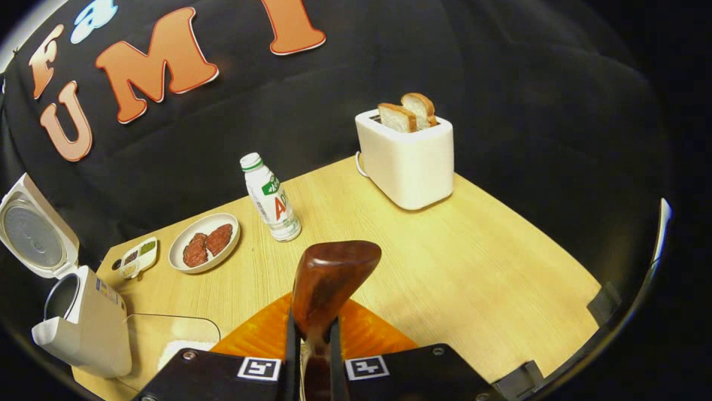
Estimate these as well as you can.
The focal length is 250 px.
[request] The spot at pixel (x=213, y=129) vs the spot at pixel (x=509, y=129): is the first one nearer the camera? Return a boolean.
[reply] true
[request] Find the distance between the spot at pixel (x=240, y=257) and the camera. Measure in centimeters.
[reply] 43.3 cm
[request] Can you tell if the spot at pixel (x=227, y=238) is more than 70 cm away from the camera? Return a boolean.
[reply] false
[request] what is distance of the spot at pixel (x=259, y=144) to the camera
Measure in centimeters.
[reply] 64.7 cm
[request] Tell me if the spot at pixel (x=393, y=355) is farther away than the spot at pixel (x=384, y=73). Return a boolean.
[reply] false
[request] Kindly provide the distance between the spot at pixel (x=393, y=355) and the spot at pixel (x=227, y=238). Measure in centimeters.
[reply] 50.1 cm
